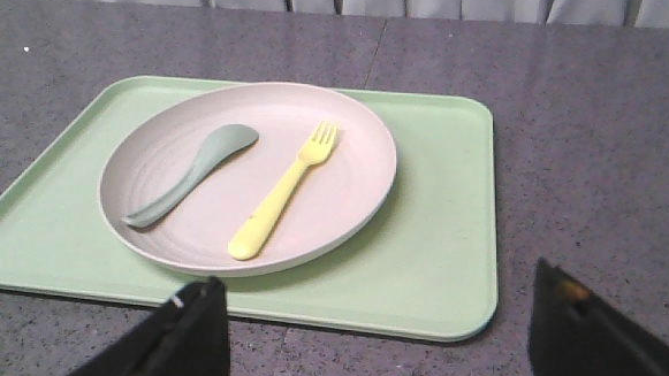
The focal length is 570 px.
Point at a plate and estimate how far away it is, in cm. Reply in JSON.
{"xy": [341, 192], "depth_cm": 45.2}
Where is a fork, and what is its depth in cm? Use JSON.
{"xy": [255, 232], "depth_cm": 40.7}
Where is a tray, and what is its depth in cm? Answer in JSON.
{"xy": [412, 276], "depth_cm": 38.4}
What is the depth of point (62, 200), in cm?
45.3
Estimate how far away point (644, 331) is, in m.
0.088
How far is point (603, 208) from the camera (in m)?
0.435
